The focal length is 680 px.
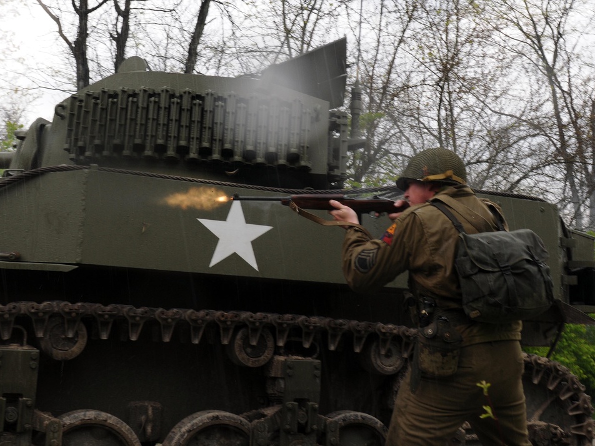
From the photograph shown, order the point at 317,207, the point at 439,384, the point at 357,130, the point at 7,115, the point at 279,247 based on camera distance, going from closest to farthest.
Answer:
the point at 439,384
the point at 317,207
the point at 279,247
the point at 357,130
the point at 7,115

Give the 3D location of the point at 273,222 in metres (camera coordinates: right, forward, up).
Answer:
(-0.16, 4.55, 0.01)

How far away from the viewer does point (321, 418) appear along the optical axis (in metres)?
4.60

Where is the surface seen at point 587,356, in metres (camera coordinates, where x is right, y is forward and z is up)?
(4.02, 9.40, -1.85)

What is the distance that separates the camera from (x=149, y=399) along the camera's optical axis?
15.4ft

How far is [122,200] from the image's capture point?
13.8 feet

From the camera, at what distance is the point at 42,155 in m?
5.73

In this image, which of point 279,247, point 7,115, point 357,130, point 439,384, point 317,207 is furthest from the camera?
point 7,115

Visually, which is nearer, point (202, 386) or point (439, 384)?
point (439, 384)

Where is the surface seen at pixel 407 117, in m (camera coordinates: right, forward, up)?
(2.01, 12.43, 1.93)

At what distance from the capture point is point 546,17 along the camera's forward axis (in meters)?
12.6

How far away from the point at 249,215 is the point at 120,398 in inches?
60.0

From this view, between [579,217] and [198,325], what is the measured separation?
34.6 ft

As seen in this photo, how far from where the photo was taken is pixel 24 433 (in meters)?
3.95

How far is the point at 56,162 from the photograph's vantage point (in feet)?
18.4

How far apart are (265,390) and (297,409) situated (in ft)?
1.61

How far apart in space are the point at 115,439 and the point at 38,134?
277cm

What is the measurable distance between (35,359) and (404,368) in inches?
98.6

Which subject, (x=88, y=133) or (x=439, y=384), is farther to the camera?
(x=88, y=133)

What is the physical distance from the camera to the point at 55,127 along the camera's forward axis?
5.61 m

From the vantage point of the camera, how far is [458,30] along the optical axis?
37.0 feet

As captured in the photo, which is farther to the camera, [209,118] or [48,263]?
[209,118]

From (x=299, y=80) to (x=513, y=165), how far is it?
21.7 feet
